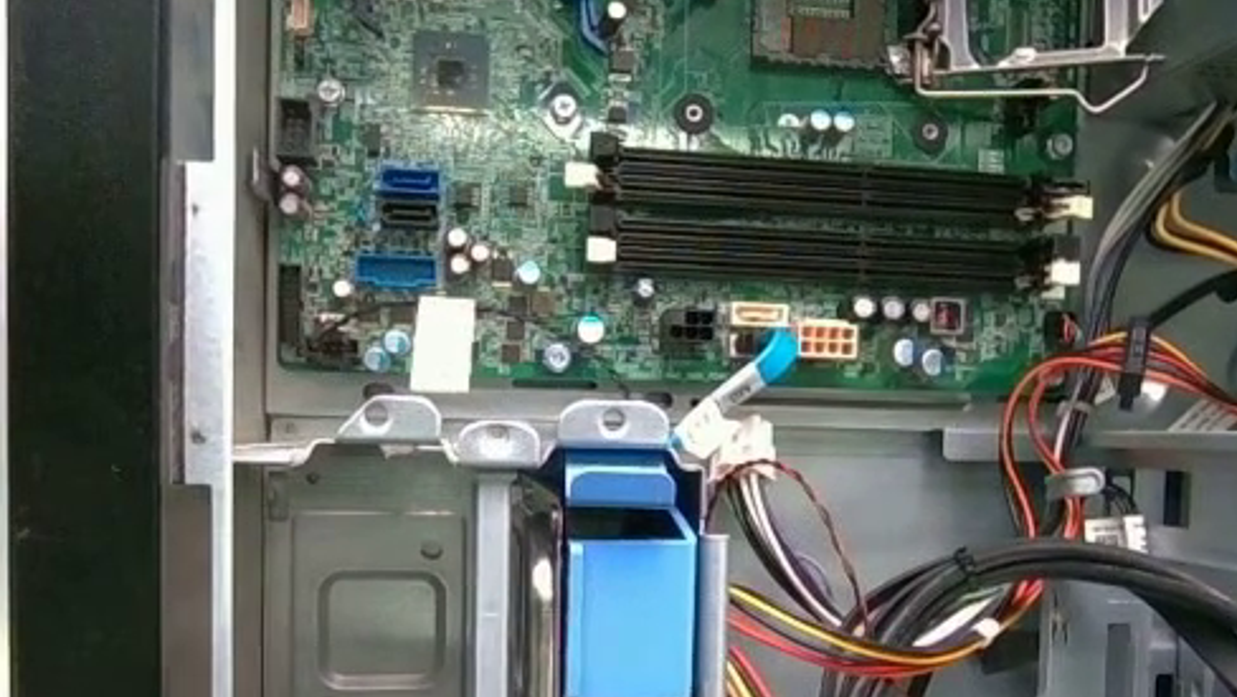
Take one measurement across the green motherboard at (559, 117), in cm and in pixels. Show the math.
True size ~ 24.4 cm
Endpoints: (278, 113), (1074, 127)
Size in pixels = sqrt((1074 - 278)**2 + (127 - 113)**2) = 796 px
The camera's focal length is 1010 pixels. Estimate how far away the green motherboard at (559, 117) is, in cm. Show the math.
Distance from the camera = focal length * true size / size in pixels = 1010 * 24.4 / 796 = 31.0 cm
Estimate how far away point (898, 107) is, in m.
0.310
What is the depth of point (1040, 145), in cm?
31.8
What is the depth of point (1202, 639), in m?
0.238
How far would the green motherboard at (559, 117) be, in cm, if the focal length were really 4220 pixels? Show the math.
Distance from the camera = focal length * true size / size in pixels = 4220 * 24.4 / 796 = 129.4 cm
